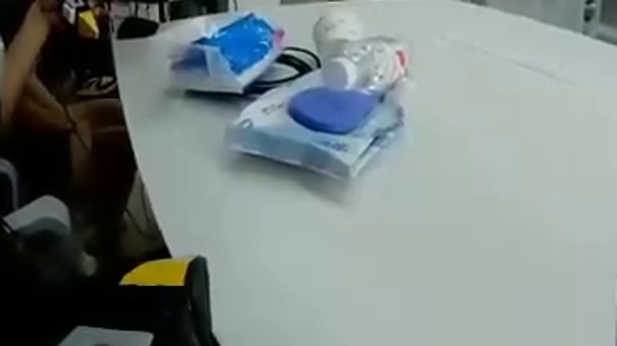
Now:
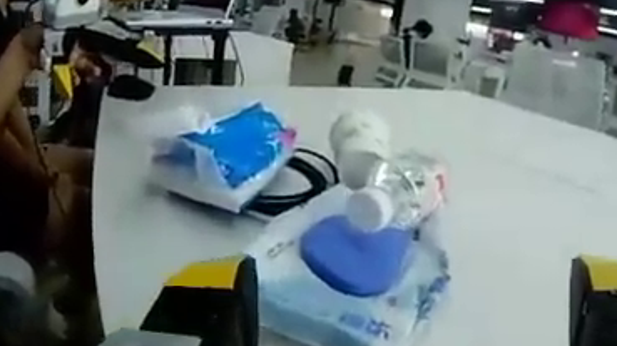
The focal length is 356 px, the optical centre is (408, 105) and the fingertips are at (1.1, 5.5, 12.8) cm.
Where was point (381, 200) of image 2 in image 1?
[347, 66]
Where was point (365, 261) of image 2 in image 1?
[336, 111]
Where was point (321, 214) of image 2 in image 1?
[305, 87]
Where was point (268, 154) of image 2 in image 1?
[262, 50]
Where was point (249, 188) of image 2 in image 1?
[249, 74]
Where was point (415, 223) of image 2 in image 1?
[380, 89]
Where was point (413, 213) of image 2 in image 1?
[377, 79]
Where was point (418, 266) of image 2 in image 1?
[381, 117]
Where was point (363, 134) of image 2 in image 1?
[339, 27]
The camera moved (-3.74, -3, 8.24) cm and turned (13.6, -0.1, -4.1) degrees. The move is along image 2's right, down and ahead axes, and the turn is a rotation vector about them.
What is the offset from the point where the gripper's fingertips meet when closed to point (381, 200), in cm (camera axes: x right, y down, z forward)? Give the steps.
Same point in image 1: (347, 66)
Lens distortion: too large to triangulate
Depth by eye ≈ 24.6 cm
Right of the camera ≈ -1.9 cm
Down from the camera ≈ 6.8 cm
From the fingertips = (right, down, depth) − fingertips = (-1.9, 6.8, 24.6) − (1.1, 5.5, 12.8) = (-3.0, 1.3, 11.8) cm
If I closed now, would that point be between the fingertips? no
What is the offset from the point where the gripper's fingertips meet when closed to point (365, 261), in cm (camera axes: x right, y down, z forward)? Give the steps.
Same point in image 1: (336, 111)
Lens distortion: too large to triangulate
Depth by eye ≈ 21.9 cm
Right of the camera ≈ -2.9 cm
Down from the camera ≈ 10.4 cm
From the fingertips = (right, down, depth) − fingertips = (-2.9, 10.4, 21.9) − (1.1, 5.5, 12.8) = (-4.0, 4.9, 9.1) cm
If I closed now, would that point be between the fingertips? no
